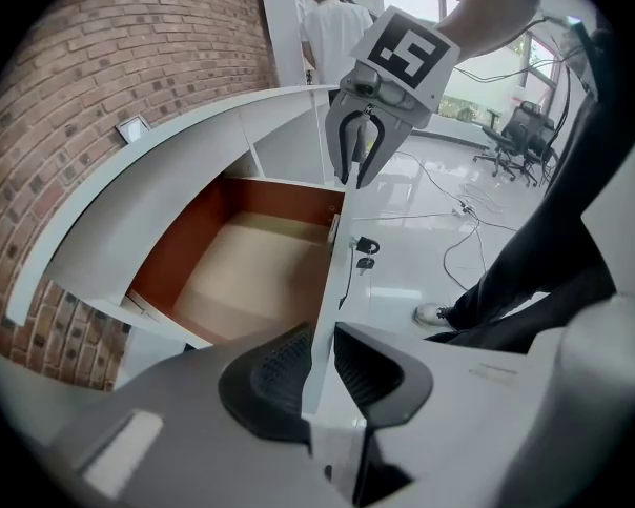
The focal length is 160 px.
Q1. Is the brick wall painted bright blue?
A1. No, the bricks are reddish-brown.

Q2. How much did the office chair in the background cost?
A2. I can't tell the chair's price from the photo.

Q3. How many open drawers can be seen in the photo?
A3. One open drawer can be seen.

Q4. camera to the surface at [223, 215] distance pls
In inches, please.
A4. roughly 12.6 inches

Q5. What distance is the surface at [302, 176] from the camera at, in inches?
A5. roughly 30.8 inches

Q6. In this picture, how far from the camera is the desk drawer at [249, 271], in inches?
A6. roughly 10.0 inches

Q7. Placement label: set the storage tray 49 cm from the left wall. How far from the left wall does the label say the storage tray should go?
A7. 49 cm

